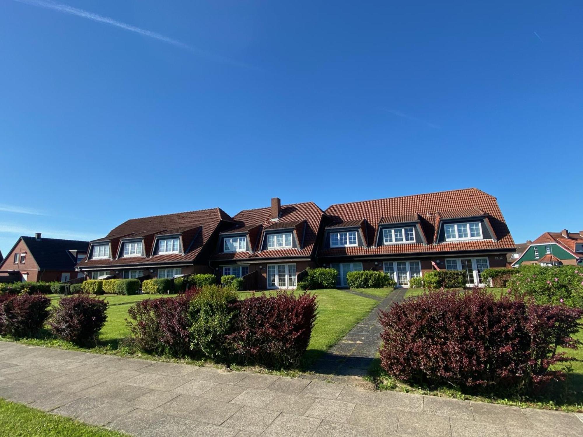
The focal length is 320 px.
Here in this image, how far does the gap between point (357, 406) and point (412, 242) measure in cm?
2279

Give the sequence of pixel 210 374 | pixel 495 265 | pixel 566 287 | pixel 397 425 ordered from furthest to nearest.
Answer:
pixel 495 265 > pixel 566 287 > pixel 210 374 > pixel 397 425

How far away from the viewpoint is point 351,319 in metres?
11.0

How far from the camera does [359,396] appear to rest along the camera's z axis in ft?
16.0

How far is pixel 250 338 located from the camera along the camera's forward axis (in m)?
6.23

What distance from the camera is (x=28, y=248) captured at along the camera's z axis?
145 ft

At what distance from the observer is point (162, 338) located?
24.2 feet

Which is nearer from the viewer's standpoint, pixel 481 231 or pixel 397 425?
pixel 397 425

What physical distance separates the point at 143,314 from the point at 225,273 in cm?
2211

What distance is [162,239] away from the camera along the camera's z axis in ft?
102

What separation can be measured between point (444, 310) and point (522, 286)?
8393 millimetres

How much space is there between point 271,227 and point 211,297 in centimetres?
2160

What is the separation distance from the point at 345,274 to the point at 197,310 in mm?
21312

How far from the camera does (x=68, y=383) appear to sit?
6049 mm

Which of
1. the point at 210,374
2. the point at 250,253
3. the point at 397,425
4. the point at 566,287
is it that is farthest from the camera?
the point at 250,253

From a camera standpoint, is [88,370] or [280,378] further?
[88,370]

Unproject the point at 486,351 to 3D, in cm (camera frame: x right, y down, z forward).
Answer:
(279, 191, 456)

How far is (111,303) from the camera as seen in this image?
66.6ft

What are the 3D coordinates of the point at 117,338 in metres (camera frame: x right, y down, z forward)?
(-5.26, 3.61, 9.60)

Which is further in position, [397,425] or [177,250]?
[177,250]

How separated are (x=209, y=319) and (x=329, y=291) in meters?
15.3

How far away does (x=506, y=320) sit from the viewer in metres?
4.58

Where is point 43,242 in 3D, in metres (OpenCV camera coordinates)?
(-36.36, 3.60, 46.73)
